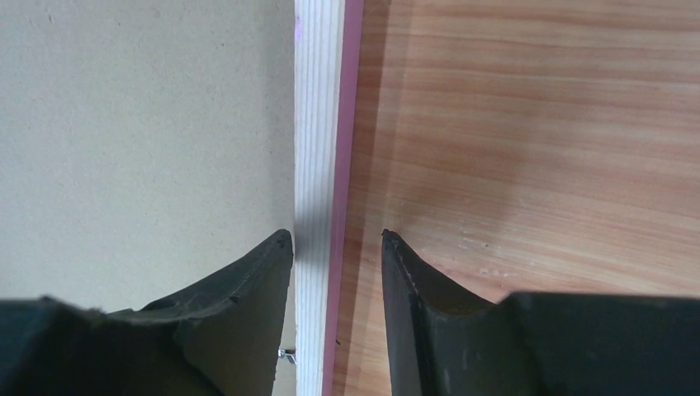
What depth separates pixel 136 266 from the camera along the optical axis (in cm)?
22.4

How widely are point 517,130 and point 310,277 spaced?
10.2 cm

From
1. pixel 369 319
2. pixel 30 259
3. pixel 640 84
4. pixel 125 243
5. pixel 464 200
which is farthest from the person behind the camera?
pixel 30 259

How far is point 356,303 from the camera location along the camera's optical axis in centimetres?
17.9

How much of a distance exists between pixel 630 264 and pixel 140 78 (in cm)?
20.9

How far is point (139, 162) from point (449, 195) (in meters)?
0.152

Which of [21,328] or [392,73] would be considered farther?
[392,73]

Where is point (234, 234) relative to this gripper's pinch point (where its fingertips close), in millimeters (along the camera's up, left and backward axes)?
(-2, 51, -32)

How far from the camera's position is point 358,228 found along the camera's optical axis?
15.6 cm

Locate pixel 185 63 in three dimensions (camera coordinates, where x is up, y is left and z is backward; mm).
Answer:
(54, 66, -143)

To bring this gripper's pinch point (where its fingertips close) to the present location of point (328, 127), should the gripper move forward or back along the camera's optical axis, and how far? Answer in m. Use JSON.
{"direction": "back", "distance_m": 0.023}

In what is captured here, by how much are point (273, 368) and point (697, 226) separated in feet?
0.470

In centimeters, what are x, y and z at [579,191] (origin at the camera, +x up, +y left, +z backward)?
(0.1, -8.0, -12.0)

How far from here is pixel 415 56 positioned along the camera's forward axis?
0.116 metres

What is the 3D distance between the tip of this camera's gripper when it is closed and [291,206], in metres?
0.026

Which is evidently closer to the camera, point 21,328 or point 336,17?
point 21,328

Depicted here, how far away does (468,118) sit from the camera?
0.393 ft

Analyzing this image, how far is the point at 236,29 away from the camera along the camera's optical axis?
0.130 metres

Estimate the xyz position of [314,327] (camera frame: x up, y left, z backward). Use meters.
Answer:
(-0.065, 0.015, -0.174)

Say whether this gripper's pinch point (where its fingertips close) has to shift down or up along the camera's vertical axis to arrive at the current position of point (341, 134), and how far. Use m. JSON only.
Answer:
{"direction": "up", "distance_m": 0.041}

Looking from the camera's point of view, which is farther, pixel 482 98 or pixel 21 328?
pixel 482 98

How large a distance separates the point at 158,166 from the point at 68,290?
0.589ft

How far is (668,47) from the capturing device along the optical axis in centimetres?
9.5

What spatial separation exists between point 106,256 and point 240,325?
20.4 centimetres

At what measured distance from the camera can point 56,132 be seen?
18.9 cm

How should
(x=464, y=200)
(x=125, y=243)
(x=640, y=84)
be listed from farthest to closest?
(x=125, y=243)
(x=464, y=200)
(x=640, y=84)

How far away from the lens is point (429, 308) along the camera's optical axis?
0.222ft
